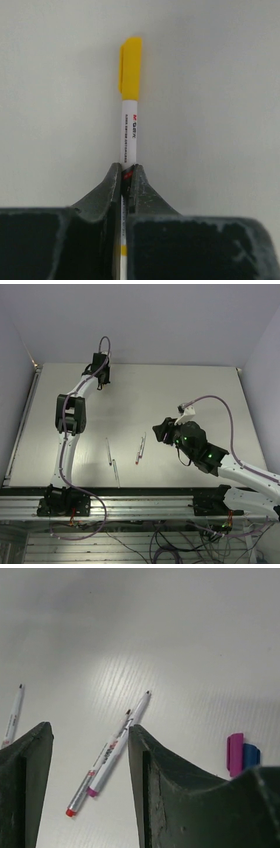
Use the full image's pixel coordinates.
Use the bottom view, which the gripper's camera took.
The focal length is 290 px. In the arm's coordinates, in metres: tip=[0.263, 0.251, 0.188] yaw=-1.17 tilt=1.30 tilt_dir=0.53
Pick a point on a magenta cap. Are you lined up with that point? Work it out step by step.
Magenta cap: at (235, 752)
Going straight down, the gripper lands at: (167, 769)
Gap right in the picture ≈ 0.067 m
Gap up in the picture ≈ 0.011 m
Picture right, in the arm's axes = (cos(yaw), sin(yaw)) = (cos(-1.17), sin(-1.17)) = (0.390, -0.921)
Picture up, in the arm's axes = (-sin(yaw), cos(yaw)) = (0.921, 0.390)
Move = gap right × picture right + gap up × picture up = 0.067 × (0.390, -0.921) + 0.011 × (0.921, 0.390) = (0.036, -0.057) m
New position = tip + move = (0.263, 0.251) + (0.036, -0.057) = (0.299, 0.194) m
Length of the move = √(0.036² + (-0.057)²) = 0.067 m
Lined up (within 0.02 m)? 0.067 ≥ 0.02, so no
